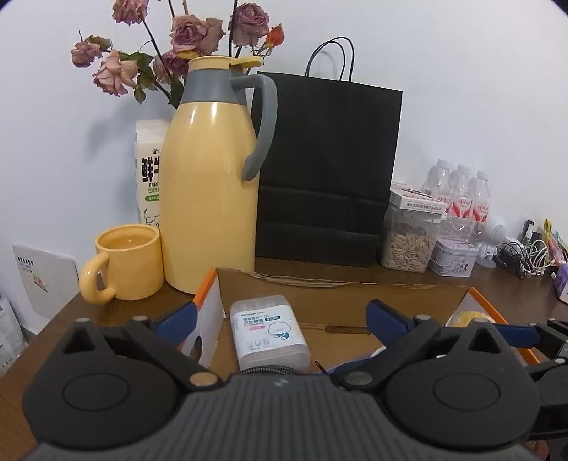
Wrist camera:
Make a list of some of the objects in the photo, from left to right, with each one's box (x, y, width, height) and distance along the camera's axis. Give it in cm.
1. yellow mug: [79, 224, 85, 80], 29.0 cm
2. dried rose: [93, 50, 45, 46], 26.5 cm
3. milk carton: [135, 120, 35, 108], 36.2 cm
4. yellow thermos jug: [160, 56, 117, 237], 28.7 cm
5. dried rose: [171, 15, 55, 41], 26.0 cm
6. cardboard box: [181, 268, 326, 111], 29.8 cm
7. white plastic container: [230, 295, 81, 78], 23.2 cm
8. dried rose: [233, 3, 36, 43], 27.7 cm
9. black paper bag: [256, 73, 146, 193], 43.7 cm
10. dried rose: [263, 24, 21, 24], 26.1 cm
11. clear plastic jar: [381, 205, 60, 68], 45.1 cm
12. small white box: [389, 183, 57, 36], 39.3 cm
13. plastic water bottle: [422, 159, 30, 54], 51.1 cm
14. white plastic container: [428, 238, 50, 39], 45.3 cm
15. plastic water bottle: [443, 164, 30, 77], 51.3 cm
16. plastic water bottle: [469, 171, 22, 70], 49.8 cm

